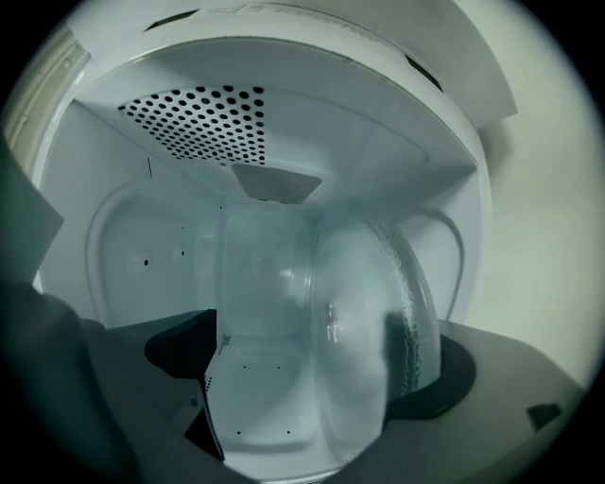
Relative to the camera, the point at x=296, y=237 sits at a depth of 26.0 centimeters.
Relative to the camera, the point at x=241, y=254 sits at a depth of 24.5 centimeters.
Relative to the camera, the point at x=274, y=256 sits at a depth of 25.7 centimeters.
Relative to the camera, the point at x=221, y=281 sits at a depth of 23.9 centimeters.
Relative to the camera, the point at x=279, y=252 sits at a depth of 25.8 centimeters.
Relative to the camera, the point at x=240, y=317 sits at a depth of 24.9 centimeters.
